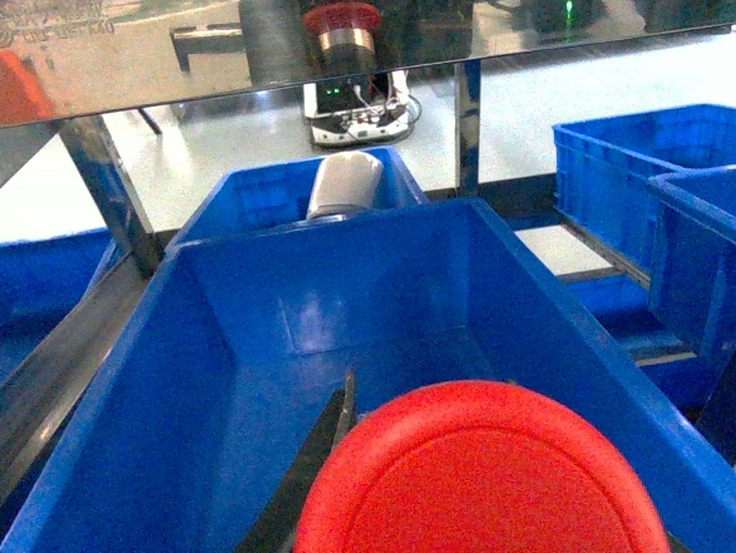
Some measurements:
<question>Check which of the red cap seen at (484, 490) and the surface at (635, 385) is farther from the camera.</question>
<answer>surface at (635, 385)</answer>
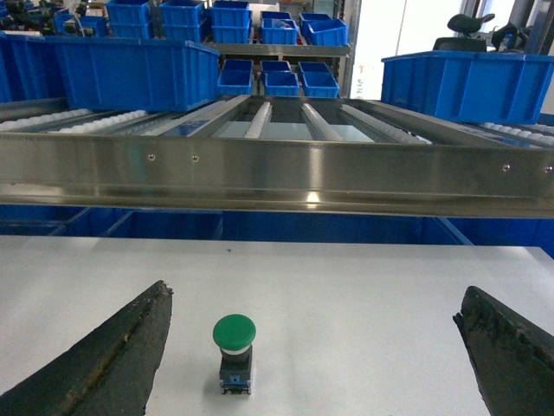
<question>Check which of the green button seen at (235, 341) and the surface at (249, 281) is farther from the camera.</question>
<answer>surface at (249, 281)</answer>
